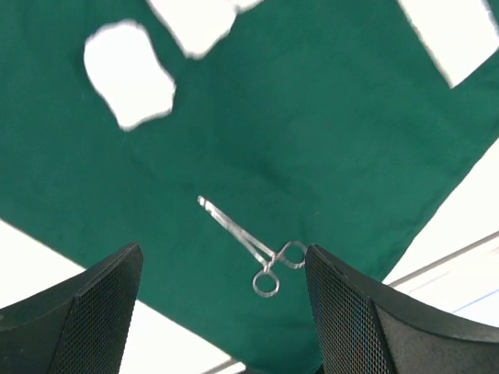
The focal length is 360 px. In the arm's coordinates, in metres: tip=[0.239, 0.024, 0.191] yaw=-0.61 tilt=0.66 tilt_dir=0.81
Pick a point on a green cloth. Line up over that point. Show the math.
Green cloth: at (318, 125)
Where the gripper would land: (201, 184)
Offset right in the image ~ 0.108 m
Offset up in the image ~ 0.055 m
Image right, in the arm's axes = (cos(yaw), sin(yaw)) = (cos(-0.61), sin(-0.61)) = (0.820, -0.573)
Image up, in the arm's axes = (-sin(yaw), cos(yaw)) = (0.573, 0.820)
Move = offset right * image right + offset up * image up = 0.108 * (0.820, -0.573) + 0.055 * (0.573, 0.820) = (0.120, -0.017) m
Goal = tip + move = (0.239, 0.024) + (0.120, -0.017) = (0.359, 0.007) m
Distance to move = sqrt(0.120**2 + (-0.017)**2) = 0.121 m
Lined up already (within 0.02 m)? 0.121 >= 0.02, so no
